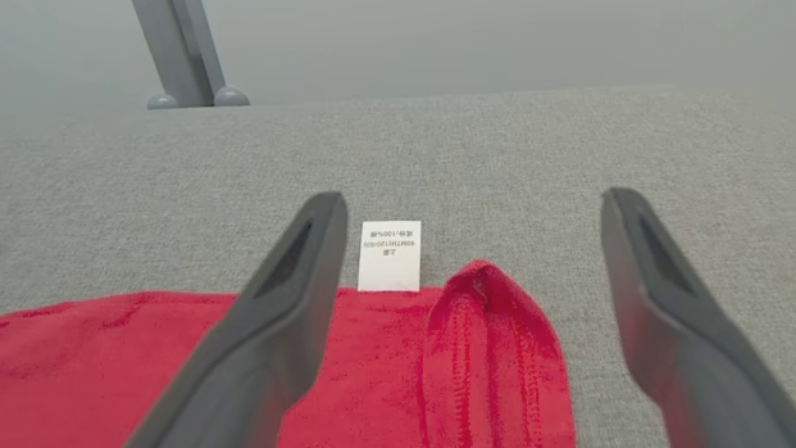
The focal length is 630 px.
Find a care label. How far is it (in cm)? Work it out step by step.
Pixel: (390, 240)
Endpoints: (389, 221), (389, 290)
Size in pixels = 290 - 221 = 69 px
Real size: about 2.8 cm
Distance = focal length * real size / size in pixels = 630 * 2.8 / 69 = 25.6 cm
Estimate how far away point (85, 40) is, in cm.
69.5
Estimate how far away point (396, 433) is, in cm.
21.0
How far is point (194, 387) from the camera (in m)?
0.07
